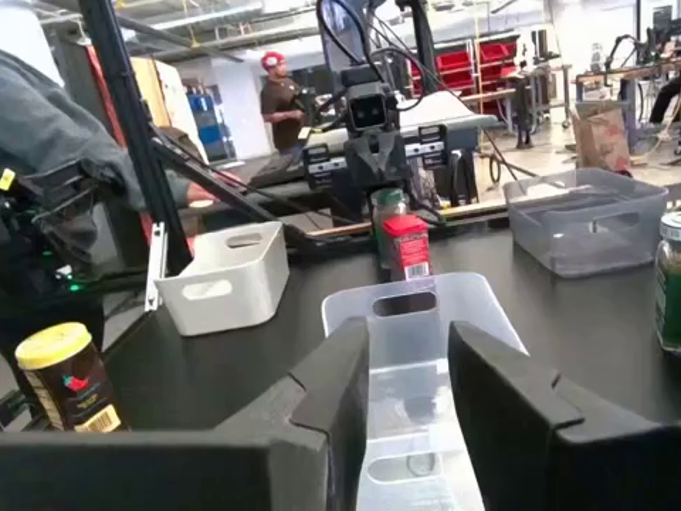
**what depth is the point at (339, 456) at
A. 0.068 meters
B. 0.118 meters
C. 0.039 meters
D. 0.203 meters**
A

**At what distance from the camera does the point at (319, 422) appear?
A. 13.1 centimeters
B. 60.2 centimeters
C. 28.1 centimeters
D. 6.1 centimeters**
D

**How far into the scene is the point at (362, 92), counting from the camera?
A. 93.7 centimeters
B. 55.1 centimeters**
B

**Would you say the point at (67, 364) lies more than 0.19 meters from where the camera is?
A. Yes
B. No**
A

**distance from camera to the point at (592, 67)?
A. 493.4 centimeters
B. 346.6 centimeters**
B

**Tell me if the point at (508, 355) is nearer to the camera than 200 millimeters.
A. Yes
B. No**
A

